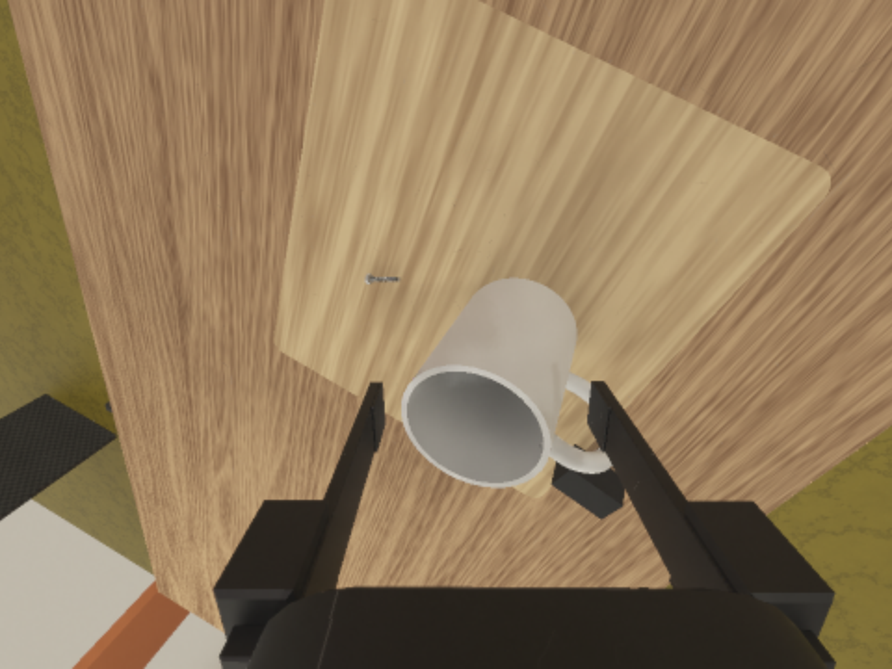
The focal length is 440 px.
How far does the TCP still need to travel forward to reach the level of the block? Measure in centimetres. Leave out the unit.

9.6

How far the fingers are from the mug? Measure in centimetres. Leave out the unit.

10.3

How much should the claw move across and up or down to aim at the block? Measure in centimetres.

7.8 to the right and 11.7 down

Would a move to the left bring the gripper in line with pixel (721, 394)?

No.

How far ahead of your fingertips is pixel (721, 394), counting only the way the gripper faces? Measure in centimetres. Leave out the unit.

8.5

